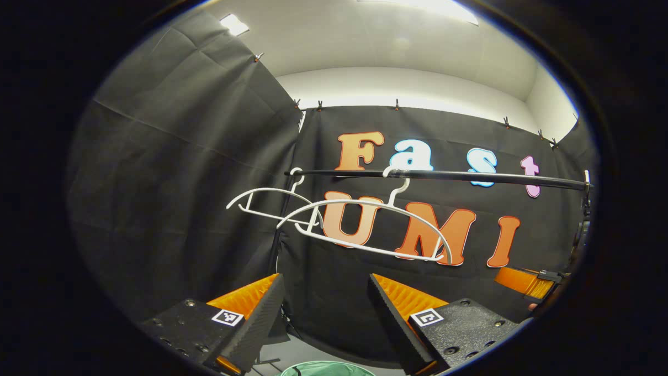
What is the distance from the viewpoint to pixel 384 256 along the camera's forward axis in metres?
0.76

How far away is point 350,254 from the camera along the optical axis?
0.84 meters

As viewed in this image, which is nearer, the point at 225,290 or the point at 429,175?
the point at 429,175

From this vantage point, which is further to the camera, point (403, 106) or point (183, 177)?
point (403, 106)

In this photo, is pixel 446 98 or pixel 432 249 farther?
pixel 446 98

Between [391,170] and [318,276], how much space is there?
837 mm

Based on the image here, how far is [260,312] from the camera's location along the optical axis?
81mm

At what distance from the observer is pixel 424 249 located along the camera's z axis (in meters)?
0.68

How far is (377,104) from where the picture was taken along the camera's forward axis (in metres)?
1.05

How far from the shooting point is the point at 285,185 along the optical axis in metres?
1.03

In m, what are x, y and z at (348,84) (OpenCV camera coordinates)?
(0.190, -1.497, 1.887)

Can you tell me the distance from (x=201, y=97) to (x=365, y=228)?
1013mm

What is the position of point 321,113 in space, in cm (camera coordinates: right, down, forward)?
(-8.3, -58.9, 112.1)

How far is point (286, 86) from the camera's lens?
7.455 feet

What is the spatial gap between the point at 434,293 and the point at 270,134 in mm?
1274

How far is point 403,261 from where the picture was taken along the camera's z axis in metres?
0.71

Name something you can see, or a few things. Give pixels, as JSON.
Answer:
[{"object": "square black-and-white marker", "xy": [427, 317]}]

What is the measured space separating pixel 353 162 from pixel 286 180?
16.58 inches
